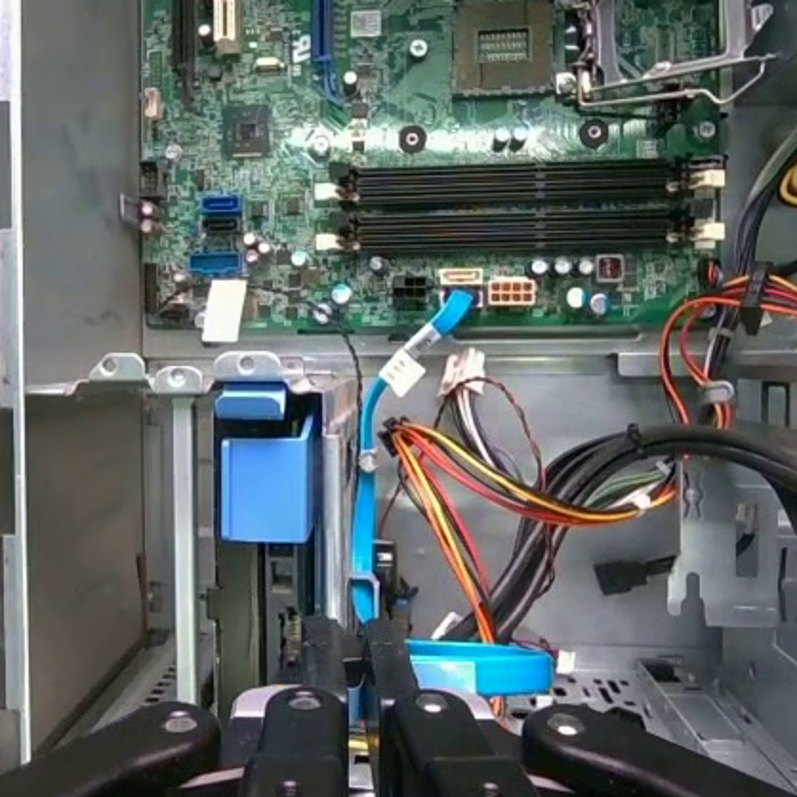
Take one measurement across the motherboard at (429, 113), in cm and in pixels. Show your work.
True span ≈ 24.5 cm
Edges: (142, 113), (721, 113)
Apparent span = 721 - 142 = 579 px
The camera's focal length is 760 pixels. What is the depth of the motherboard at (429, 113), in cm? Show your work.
Depth = focal length * true span / apparent span = 760 * 24.5 / 579 = 32.2 cm
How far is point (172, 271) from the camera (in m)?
0.339
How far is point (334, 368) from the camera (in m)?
0.338
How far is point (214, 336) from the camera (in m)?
0.272
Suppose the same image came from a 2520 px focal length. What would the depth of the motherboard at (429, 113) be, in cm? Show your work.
Depth = focal length * true span / apparent span = 2520 * 24.5 / 579 = 106.6 cm
